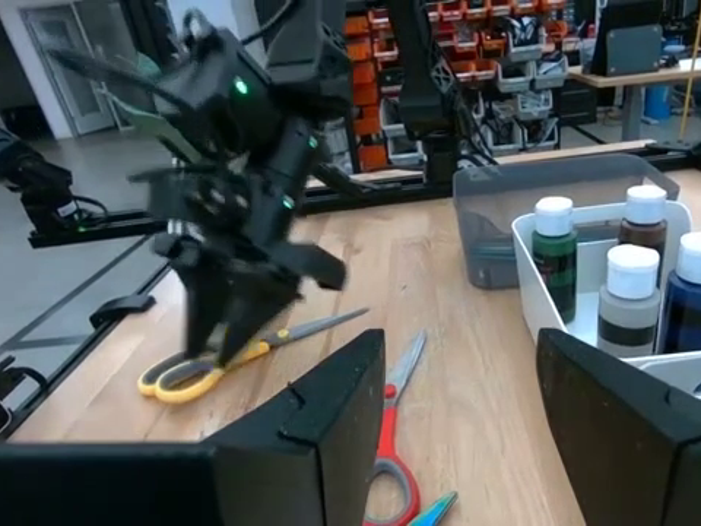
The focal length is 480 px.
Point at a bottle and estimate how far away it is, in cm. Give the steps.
Pixel: (631, 271)
Opposite edges: (601, 299), (659, 304)
Size in the image = sqrt((659 - 601)^2 + (304 - 299)^2) = 58 px
True size ≈ 3.2 cm
Depth = focal length * true size / size in the image = 480 * 3.2 / 58 = 26.5 cm
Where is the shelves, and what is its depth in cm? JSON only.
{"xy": [470, 37], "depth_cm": 211.2}
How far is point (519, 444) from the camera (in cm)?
28.6
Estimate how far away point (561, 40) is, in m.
2.128
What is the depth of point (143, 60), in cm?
59.1
